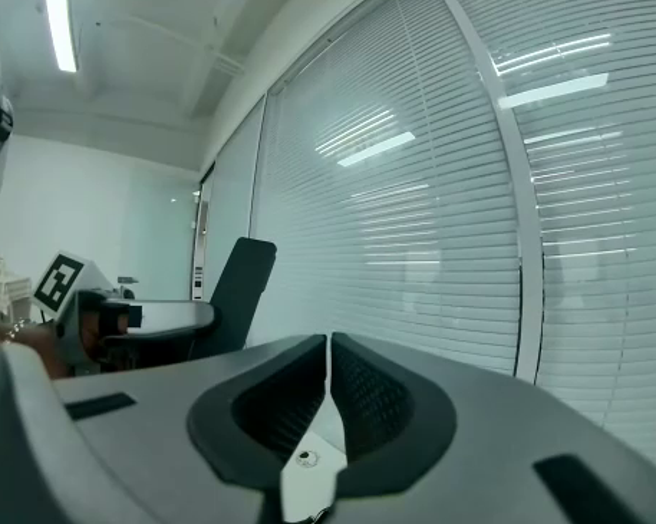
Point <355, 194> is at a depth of 585 mm.
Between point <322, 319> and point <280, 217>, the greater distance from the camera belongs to point <280, 217>.
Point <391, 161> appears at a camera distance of 495 mm.
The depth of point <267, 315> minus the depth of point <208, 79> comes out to -1013 mm.
